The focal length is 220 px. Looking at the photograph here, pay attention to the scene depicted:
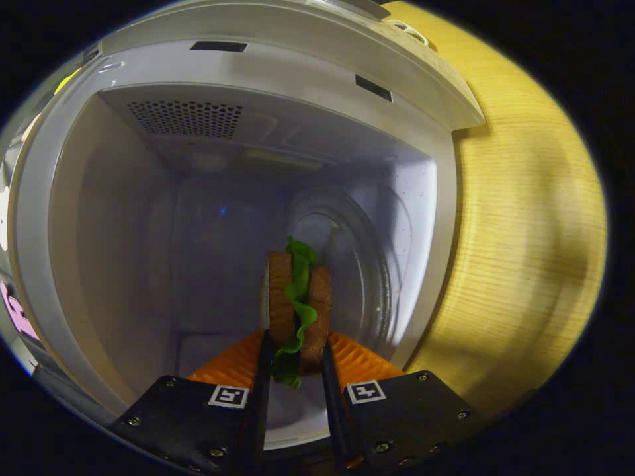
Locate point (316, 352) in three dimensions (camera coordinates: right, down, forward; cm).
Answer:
(0.2, 7.0, 9.9)

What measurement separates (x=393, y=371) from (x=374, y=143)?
0.133 m

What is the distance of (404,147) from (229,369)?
156 millimetres

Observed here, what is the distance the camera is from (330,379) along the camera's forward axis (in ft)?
0.232

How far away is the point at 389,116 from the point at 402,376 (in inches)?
5.34

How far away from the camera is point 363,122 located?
0.277 ft

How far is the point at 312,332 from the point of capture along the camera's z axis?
0.105 meters

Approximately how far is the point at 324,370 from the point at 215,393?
5.2 cm

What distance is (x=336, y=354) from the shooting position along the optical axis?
0.095 meters

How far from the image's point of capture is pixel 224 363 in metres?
0.075

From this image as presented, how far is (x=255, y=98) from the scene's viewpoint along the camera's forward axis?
0.211 ft

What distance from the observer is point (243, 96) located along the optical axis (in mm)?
63

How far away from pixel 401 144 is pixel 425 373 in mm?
126

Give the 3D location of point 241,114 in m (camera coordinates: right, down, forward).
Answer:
(-0.033, -0.066, 0.078)

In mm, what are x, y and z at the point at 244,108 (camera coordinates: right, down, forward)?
(-30, -66, 73)

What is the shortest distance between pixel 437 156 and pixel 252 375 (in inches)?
6.57

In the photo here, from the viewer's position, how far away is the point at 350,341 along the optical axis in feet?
0.361

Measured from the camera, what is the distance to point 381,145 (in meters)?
0.108
